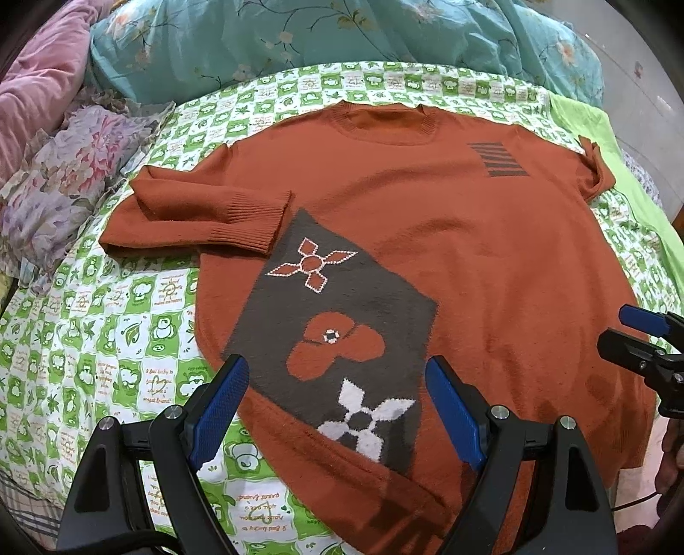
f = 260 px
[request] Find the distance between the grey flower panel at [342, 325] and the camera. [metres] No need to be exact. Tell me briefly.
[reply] The distance from the camera to the grey flower panel at [342, 325] is 0.20 metres.
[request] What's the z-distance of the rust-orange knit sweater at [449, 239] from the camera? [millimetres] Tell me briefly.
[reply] The rust-orange knit sweater at [449, 239] sits 243 millimetres from the camera.
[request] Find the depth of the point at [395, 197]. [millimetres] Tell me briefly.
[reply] The point at [395, 197] lies at roughly 275 millimetres from the camera.
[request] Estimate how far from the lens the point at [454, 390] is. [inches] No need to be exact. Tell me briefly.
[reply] Relative to the camera, the point at [454, 390] sits at a depth of 3 inches.
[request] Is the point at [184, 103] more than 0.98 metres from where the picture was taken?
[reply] no
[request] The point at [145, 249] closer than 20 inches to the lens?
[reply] yes
